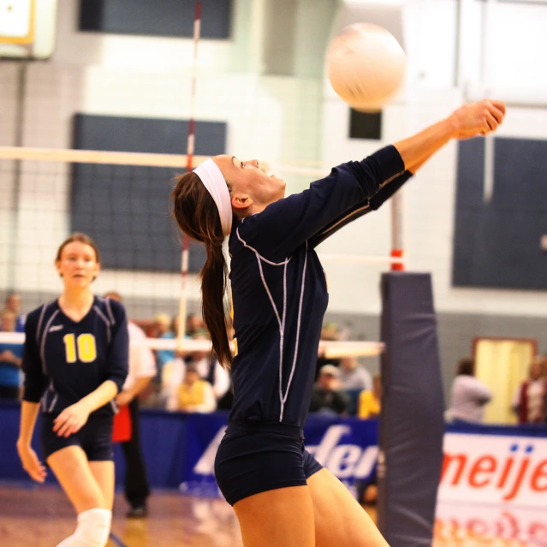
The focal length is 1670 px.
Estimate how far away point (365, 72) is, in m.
5.158
